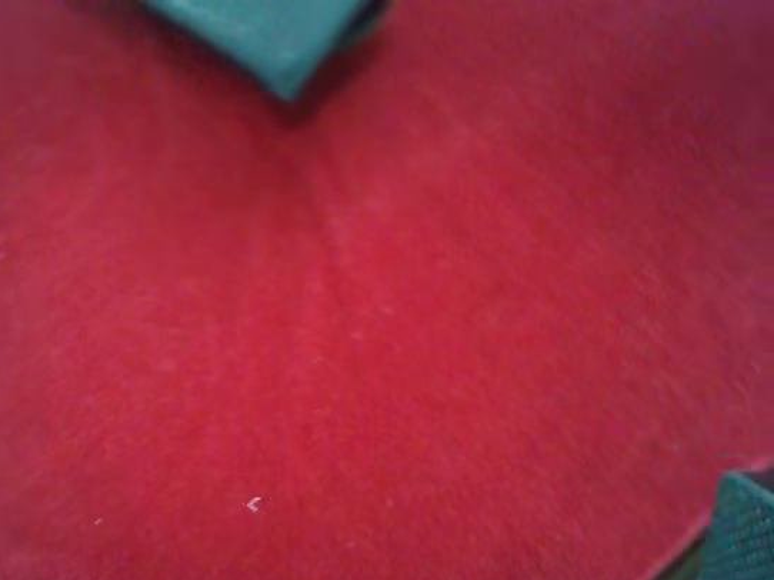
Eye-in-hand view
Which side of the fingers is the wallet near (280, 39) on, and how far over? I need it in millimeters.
18 millimeters to the left.
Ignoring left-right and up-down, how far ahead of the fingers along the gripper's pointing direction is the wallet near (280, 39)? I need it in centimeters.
30.9 centimeters.
